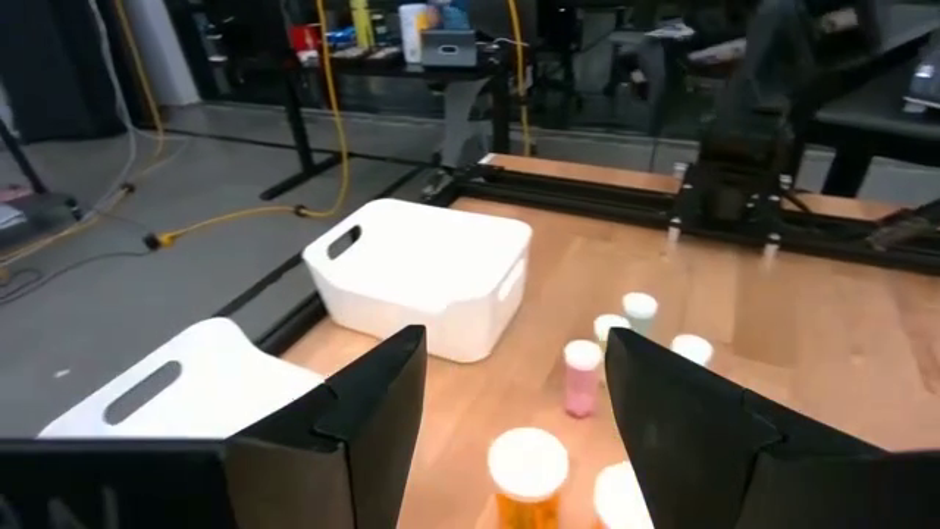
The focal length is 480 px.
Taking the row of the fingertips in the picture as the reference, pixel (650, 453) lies below it.
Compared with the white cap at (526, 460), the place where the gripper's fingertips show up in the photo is higher.
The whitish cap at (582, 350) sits 26 centimetres from the gripper's fingertips.
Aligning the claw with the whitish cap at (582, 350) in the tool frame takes 7 centimetres right and 12 centimetres down.
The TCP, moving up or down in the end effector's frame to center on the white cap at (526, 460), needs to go 15 centimetres down.
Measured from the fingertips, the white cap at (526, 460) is 19 centimetres away.
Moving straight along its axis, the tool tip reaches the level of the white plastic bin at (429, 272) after 42 centimetres.
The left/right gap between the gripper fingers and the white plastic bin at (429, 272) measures 6 centimetres left.
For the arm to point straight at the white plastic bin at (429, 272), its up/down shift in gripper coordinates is 14 centimetres down.
